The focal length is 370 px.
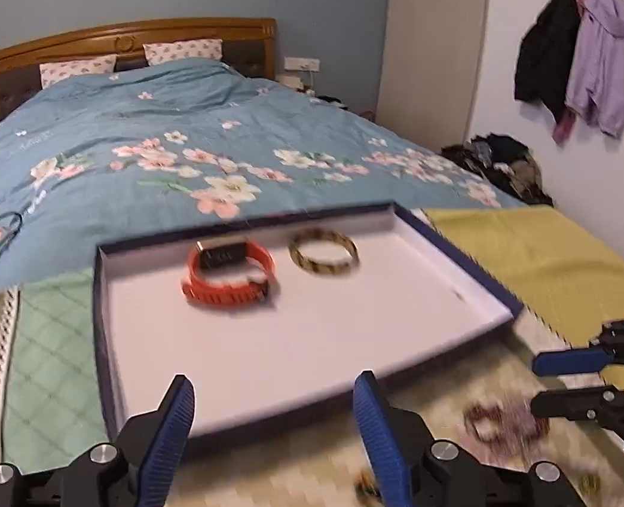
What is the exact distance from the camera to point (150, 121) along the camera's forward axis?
0.966m

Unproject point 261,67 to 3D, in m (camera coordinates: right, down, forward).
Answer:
(-0.284, -1.159, 2.069)

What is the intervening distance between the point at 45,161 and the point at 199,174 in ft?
1.399

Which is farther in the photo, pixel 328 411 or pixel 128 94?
pixel 128 94

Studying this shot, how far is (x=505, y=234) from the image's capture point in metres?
0.440

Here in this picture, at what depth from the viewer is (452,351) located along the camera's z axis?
21.8cm

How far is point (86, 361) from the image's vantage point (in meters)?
0.199

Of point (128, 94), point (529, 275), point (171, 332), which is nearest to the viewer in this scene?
point (171, 332)

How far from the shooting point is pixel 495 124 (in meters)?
1.776

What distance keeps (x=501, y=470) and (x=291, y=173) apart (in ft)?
2.426

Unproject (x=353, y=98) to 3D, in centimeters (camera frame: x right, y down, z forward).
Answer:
(32.9, -115.8, 258.5)

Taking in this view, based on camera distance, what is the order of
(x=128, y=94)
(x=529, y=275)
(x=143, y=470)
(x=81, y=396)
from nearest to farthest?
(x=143, y=470) → (x=81, y=396) → (x=529, y=275) → (x=128, y=94)

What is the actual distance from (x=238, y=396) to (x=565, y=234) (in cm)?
53.9

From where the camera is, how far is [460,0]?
1.694 metres

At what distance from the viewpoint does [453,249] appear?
0.327m

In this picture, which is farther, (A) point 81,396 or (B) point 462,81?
(B) point 462,81

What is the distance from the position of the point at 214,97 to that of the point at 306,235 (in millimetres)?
1422

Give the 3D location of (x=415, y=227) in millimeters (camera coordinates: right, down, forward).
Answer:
(107, -28, 369)

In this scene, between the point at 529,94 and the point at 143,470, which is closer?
the point at 143,470

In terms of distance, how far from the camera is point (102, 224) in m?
0.441

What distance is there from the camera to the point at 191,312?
251mm

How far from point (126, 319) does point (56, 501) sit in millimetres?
200

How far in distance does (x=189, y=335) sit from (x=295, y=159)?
720 mm
